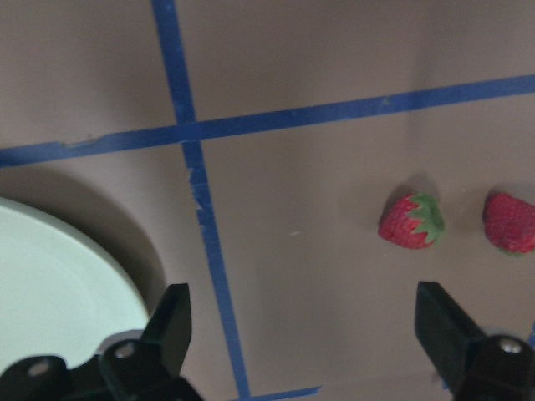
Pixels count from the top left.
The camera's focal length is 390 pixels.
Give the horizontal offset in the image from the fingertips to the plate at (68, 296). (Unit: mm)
left by 136 millimetres
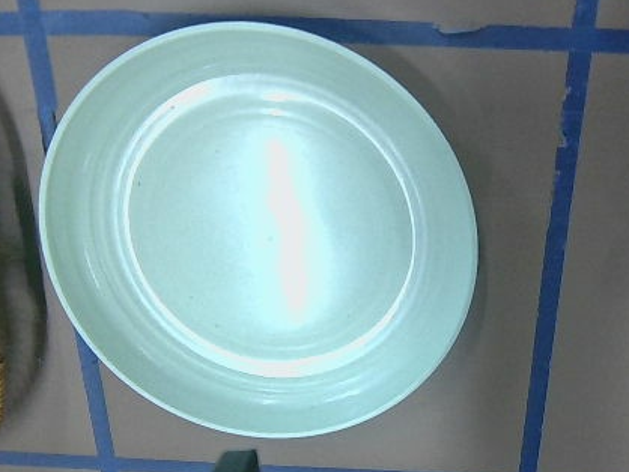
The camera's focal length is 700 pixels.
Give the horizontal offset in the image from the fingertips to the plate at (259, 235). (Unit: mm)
left by 92 millimetres
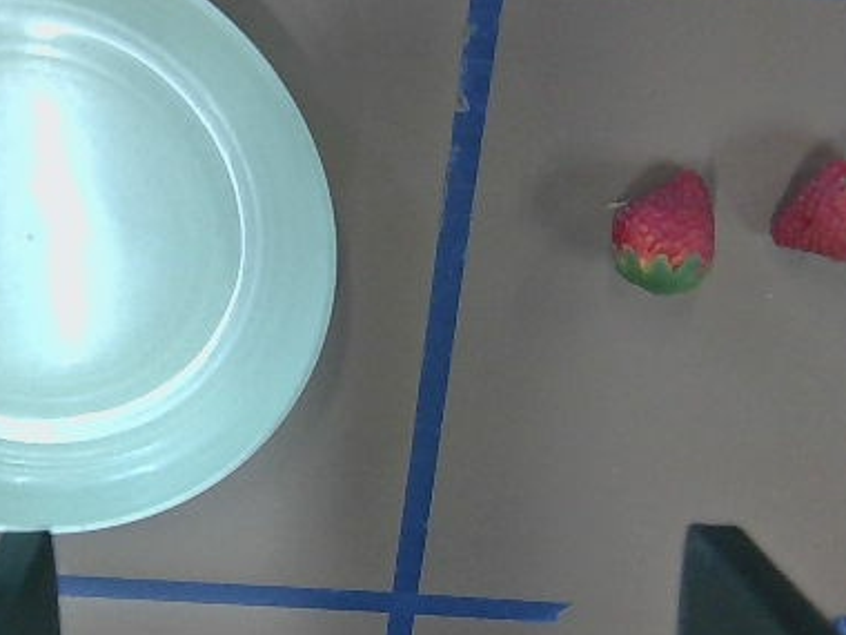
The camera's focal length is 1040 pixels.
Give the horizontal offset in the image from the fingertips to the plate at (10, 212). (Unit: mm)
left by 105 millimetres
